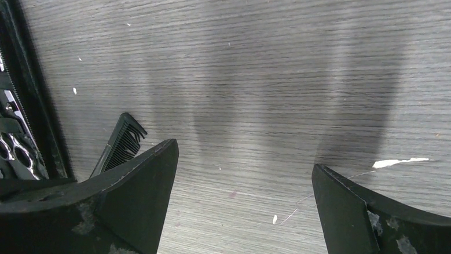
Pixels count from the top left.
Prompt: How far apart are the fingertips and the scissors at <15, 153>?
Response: About 24.9 cm.

